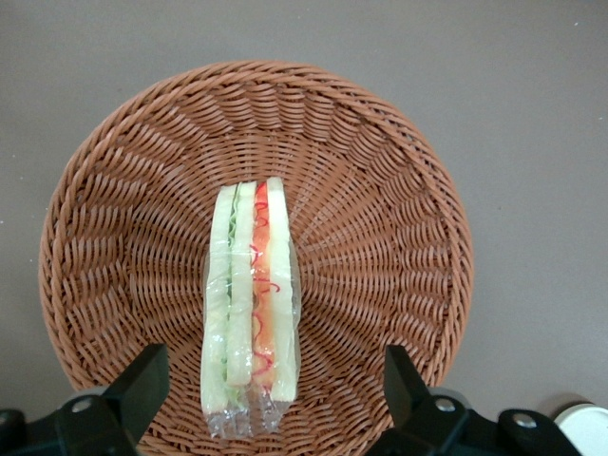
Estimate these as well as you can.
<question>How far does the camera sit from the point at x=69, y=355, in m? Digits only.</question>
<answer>0.248</answer>
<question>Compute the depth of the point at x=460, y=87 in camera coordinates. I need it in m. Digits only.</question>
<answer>0.298</answer>
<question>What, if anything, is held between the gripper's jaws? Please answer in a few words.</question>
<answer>Nothing; the jaws are empty.</answer>
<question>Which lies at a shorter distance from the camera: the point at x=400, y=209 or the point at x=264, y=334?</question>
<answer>point at x=264, y=334</answer>
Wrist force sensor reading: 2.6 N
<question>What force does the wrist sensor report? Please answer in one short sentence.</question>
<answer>The wrist sensor reports a force of 2.6 N.</answer>
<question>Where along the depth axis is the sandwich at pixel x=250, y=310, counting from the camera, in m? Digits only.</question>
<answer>0.204</answer>
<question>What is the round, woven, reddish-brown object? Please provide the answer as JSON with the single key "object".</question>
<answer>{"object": "basket"}</answer>
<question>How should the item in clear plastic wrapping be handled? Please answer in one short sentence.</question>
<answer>It should be grasped gently by its sides so that it is not crushed.</answer>
